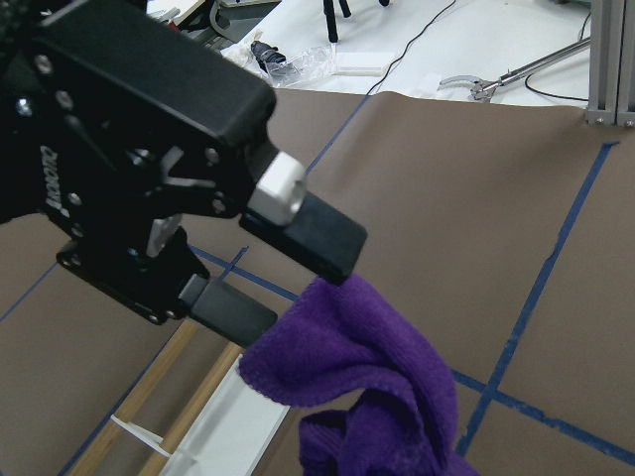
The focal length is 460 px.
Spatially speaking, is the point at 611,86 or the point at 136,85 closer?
the point at 136,85

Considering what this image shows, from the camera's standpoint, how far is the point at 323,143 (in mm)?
793

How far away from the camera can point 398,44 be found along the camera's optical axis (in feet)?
3.590

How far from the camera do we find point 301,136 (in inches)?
32.79

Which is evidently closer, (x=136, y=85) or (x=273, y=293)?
(x=136, y=85)

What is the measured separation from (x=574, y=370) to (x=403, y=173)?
348 mm

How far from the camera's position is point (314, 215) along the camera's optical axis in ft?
0.574

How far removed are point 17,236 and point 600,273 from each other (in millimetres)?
1116

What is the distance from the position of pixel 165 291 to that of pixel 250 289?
416 mm

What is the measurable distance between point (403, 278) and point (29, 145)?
44.6 cm

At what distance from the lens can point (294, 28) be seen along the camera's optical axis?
4.512 ft

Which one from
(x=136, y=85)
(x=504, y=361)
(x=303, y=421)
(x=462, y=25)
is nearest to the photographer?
(x=136, y=85)

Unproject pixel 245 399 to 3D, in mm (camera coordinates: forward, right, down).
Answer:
(538, -86, 191)

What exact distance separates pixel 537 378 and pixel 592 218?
19.8cm

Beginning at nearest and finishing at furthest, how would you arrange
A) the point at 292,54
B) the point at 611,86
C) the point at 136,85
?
1. the point at 136,85
2. the point at 611,86
3. the point at 292,54

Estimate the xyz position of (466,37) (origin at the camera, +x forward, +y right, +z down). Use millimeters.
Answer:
(1005, 325, -437)

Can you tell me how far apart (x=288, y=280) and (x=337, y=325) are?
0.427 metres

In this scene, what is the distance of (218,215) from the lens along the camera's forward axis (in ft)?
0.561

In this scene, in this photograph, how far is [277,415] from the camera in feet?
1.670

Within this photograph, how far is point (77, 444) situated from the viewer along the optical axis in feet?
1.957

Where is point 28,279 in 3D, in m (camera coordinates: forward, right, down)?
(0.897, -0.569, 0.084)

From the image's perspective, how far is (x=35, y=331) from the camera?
0.784 m

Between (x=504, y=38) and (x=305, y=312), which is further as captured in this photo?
(x=504, y=38)
